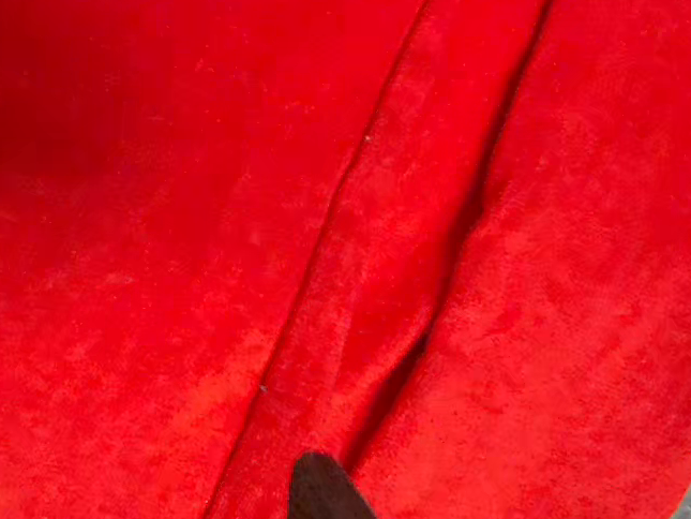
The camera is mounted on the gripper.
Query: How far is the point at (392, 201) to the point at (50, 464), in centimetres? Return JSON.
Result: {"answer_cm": 9.0}
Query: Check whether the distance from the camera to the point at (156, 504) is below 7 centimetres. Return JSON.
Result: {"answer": false}
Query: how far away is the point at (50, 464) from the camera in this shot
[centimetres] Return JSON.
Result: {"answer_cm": 14.3}
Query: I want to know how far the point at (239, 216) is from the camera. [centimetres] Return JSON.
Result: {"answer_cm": 14.8}
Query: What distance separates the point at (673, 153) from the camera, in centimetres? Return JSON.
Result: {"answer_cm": 21.5}
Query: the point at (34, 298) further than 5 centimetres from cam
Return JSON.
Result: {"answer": true}
